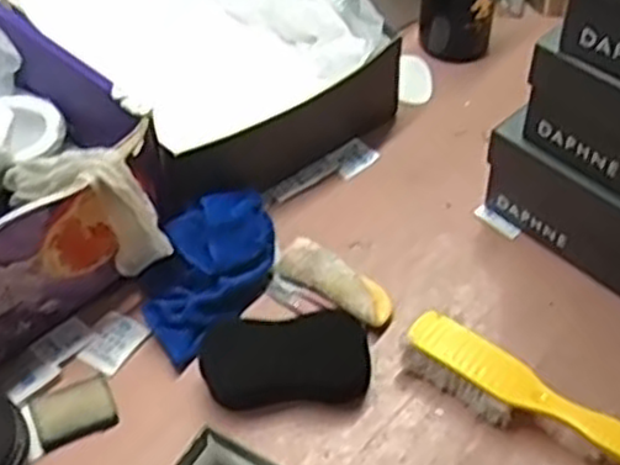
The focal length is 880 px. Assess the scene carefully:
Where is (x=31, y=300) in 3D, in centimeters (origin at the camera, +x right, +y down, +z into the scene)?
(-21.2, 5.2, 67.7)

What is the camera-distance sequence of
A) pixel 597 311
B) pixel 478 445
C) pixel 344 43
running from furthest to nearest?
pixel 344 43, pixel 597 311, pixel 478 445

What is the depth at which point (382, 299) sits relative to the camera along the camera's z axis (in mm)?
712

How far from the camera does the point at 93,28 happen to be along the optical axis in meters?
0.891

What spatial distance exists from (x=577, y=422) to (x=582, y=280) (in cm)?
15.2

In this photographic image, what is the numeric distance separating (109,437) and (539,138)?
403mm

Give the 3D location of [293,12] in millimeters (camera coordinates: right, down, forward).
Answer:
(-16, -215, 862)

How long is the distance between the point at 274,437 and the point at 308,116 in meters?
0.364

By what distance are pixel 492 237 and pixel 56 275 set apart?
0.370m

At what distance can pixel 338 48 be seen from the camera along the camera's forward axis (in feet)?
2.719

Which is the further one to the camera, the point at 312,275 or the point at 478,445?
the point at 312,275

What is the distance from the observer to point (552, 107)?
668 millimetres

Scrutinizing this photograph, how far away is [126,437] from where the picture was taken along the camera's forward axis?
0.653 m

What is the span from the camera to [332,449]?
64.6 centimetres

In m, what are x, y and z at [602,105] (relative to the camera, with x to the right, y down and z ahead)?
(0.213, -0.093, 0.632)

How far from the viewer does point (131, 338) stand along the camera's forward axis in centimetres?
70.8

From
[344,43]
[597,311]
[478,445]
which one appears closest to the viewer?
[478,445]

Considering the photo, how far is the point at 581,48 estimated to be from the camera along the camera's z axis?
61.7 cm

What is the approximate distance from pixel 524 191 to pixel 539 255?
5.9 centimetres

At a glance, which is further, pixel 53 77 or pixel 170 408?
pixel 53 77

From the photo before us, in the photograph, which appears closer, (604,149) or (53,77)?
(604,149)

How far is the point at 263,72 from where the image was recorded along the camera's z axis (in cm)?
86.8

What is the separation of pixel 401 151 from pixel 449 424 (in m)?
0.295
